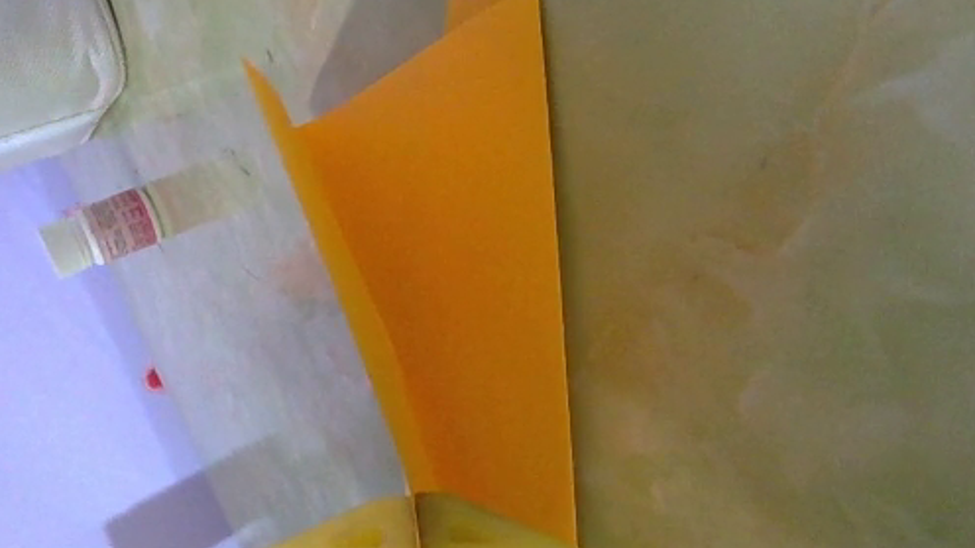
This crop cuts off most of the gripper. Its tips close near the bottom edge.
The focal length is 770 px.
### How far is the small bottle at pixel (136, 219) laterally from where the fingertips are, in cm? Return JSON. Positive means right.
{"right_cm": -12.7}

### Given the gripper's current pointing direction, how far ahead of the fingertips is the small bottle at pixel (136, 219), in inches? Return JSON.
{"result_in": 10.3}

